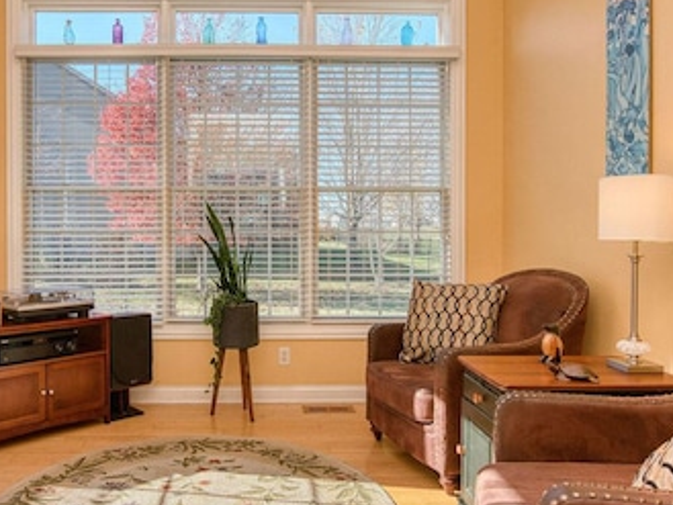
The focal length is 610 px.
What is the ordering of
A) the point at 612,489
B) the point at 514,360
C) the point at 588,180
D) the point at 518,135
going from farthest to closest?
1. the point at 518,135
2. the point at 588,180
3. the point at 514,360
4. the point at 612,489

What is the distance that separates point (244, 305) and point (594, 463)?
2.13m

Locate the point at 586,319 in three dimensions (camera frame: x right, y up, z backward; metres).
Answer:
(1.16, -0.32, -3.09)

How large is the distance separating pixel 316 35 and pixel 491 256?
6.19 ft

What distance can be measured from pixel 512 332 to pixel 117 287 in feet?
8.10

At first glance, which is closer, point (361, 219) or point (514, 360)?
point (514, 360)

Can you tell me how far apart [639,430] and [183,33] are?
3.41 m

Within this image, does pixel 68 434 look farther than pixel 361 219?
No

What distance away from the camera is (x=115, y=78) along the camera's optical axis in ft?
12.7

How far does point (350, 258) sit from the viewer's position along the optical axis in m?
4.18

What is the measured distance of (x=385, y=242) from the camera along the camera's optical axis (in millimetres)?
4207

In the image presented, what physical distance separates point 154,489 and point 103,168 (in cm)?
217

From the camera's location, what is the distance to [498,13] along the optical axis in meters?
4.16

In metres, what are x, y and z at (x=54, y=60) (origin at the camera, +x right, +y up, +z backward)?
(-1.88, 1.28, -3.82)

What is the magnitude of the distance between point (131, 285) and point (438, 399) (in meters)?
2.21

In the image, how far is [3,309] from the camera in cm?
313

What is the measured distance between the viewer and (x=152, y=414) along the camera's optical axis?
3.75 m

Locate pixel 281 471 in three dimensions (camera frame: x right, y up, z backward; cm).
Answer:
(-28, -105, -296)

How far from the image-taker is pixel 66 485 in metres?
2.67

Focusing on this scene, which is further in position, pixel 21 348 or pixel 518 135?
pixel 518 135

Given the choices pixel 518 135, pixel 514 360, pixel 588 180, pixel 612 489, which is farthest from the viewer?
pixel 518 135

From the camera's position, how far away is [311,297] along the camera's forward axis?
4131mm

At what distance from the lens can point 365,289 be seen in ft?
13.8
